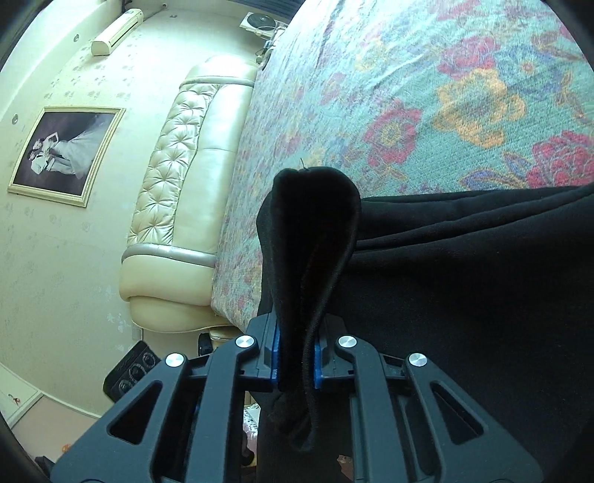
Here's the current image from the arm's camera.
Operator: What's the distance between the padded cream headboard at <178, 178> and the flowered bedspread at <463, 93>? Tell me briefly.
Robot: ~137.7 cm
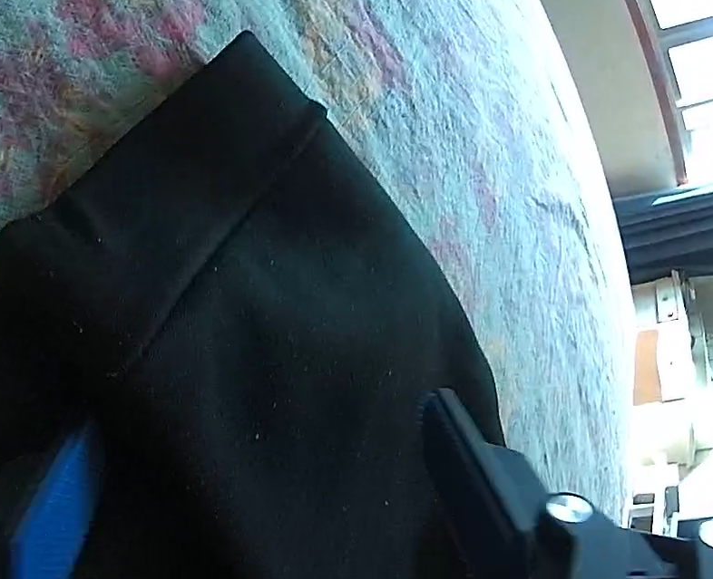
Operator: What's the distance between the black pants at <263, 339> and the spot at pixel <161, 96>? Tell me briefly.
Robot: ~7.9 cm
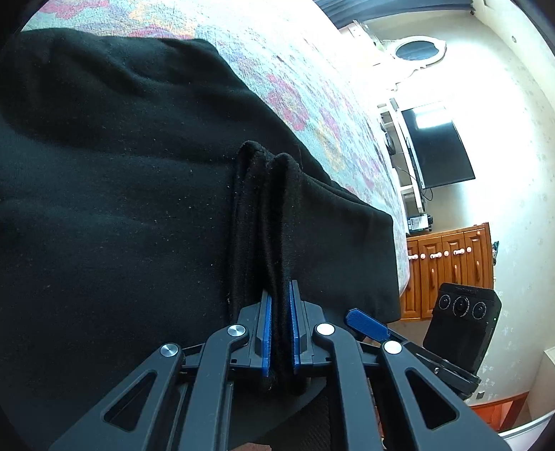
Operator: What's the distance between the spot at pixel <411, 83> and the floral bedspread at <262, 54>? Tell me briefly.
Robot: ~253.5 cm
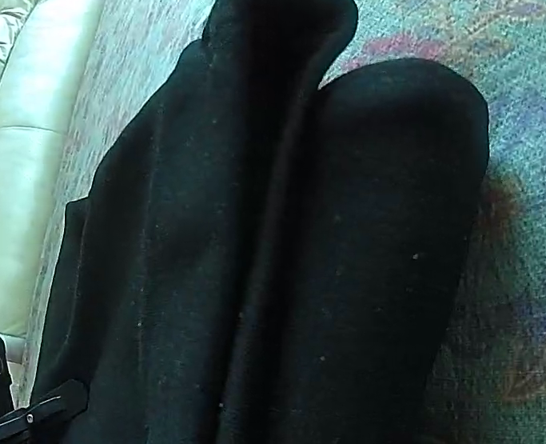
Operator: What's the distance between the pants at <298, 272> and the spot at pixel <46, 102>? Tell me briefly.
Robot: ~153.2 cm
